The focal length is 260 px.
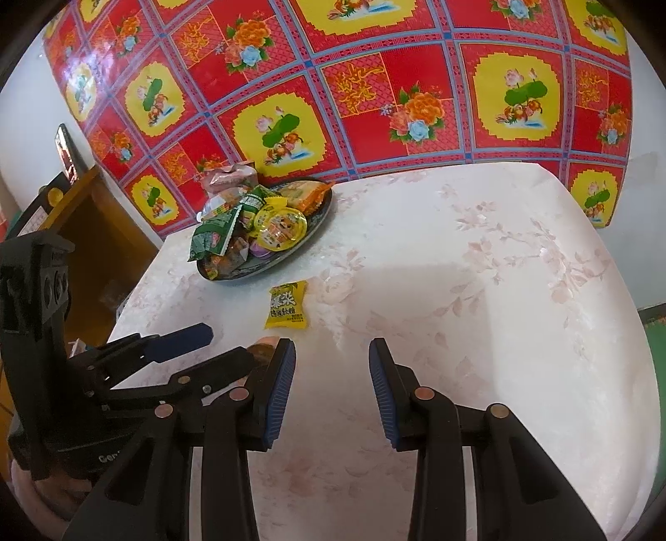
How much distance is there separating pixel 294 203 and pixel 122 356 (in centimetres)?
20.5

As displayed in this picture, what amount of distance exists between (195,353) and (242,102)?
280 millimetres

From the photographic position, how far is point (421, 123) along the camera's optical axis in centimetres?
23.0

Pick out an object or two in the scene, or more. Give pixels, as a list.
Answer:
- wooden cabinet (83, 233)

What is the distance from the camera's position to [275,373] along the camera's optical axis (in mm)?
90

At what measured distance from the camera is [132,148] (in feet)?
0.944

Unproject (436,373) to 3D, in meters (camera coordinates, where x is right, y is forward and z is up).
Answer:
(0.057, 0.127, -0.052)

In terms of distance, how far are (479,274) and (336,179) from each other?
0.223 m

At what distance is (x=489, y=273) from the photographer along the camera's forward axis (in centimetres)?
15.0

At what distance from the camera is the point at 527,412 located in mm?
90

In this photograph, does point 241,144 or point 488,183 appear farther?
point 241,144

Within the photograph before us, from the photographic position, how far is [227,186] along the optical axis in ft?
0.925

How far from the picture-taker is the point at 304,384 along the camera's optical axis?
15.3 centimetres

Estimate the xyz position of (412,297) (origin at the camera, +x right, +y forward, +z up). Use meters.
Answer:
(0.052, 0.165, -0.012)

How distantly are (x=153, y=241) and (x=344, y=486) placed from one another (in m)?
0.599

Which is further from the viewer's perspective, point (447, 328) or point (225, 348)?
point (225, 348)

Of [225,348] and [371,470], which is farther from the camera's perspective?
[225,348]

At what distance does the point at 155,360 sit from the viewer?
148 millimetres
